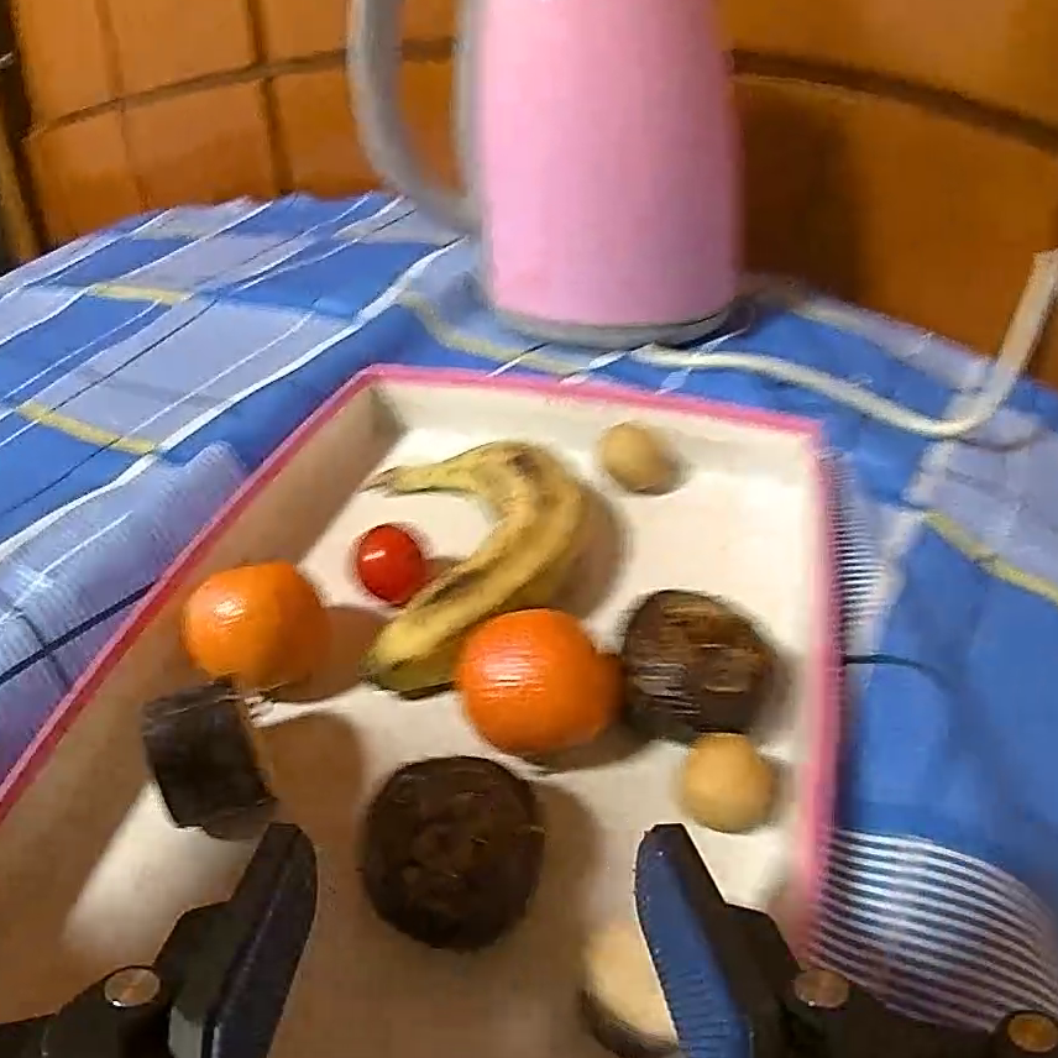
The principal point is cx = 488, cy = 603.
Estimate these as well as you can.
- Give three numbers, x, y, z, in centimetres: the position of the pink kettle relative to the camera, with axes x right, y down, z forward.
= [5.6, -23.5, 28.8]
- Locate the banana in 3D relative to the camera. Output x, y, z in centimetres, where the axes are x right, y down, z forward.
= [1.9, -4.2, 23.4]
